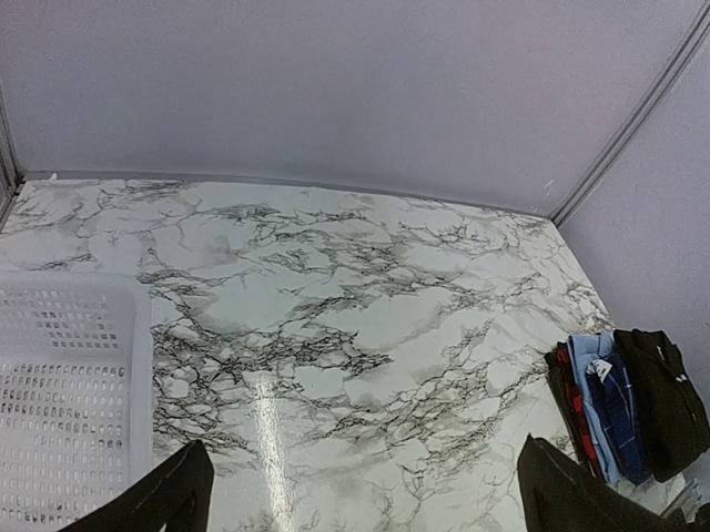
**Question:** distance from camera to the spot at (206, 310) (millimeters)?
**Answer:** 415 millimeters

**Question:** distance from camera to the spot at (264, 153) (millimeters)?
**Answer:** 572 millimeters

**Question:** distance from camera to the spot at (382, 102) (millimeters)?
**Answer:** 547 millimeters

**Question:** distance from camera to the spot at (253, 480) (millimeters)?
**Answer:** 316 millimeters

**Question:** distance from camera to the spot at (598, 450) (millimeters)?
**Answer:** 413 millimeters

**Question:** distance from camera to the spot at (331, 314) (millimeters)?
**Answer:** 473 millimeters

